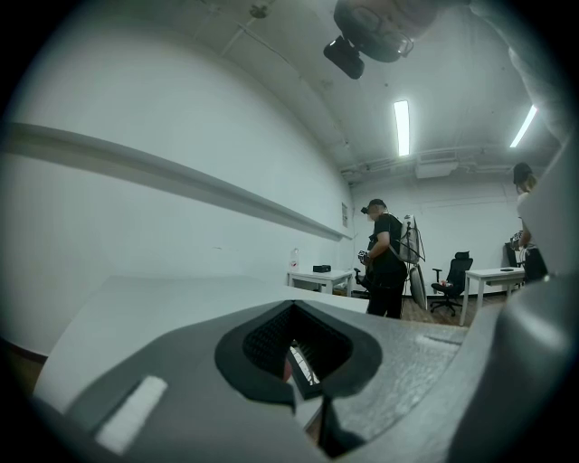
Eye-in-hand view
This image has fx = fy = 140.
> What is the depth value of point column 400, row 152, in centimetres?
Its depth is about 182.1 cm.
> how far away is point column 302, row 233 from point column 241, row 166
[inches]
Approximately 45.2 in.
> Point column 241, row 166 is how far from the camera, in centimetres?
It's about 106.7 cm away.
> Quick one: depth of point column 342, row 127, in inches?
I'd say 80.3 in.
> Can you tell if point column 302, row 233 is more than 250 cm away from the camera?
no
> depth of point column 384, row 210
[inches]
The depth is 50.3 in.
